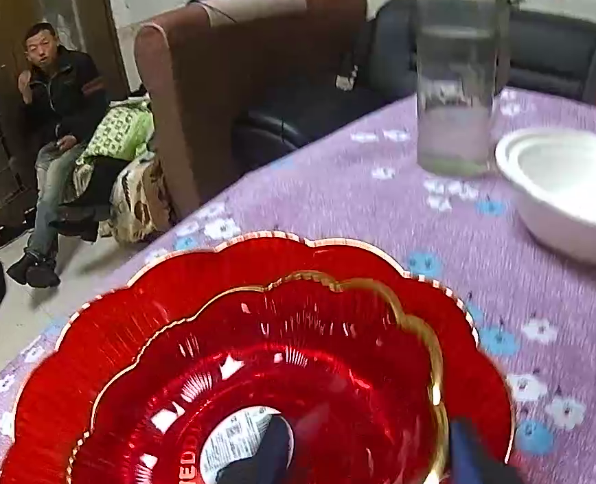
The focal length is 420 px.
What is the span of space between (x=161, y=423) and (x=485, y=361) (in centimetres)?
14.6

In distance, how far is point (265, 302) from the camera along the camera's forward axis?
20.6cm

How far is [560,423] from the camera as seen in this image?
14.6 centimetres

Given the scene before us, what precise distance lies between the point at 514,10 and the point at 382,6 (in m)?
0.509

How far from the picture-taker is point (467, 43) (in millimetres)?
287

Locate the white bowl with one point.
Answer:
(593, 212)

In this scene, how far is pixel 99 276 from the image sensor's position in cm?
172.0

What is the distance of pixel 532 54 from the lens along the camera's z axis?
1.129 meters

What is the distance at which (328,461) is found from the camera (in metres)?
0.151

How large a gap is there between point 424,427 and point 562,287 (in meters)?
0.147

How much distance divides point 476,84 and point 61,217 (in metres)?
1.700

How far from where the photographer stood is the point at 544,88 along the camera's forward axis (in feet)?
3.697

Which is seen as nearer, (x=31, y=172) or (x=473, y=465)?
(x=473, y=465)

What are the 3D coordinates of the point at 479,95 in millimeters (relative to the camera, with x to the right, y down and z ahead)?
(140, -124, 305)

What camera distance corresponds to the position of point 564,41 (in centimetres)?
105.0

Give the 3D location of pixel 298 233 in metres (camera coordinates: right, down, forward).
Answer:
(0.000, -0.006, 0.295)

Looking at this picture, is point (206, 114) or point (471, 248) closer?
point (471, 248)
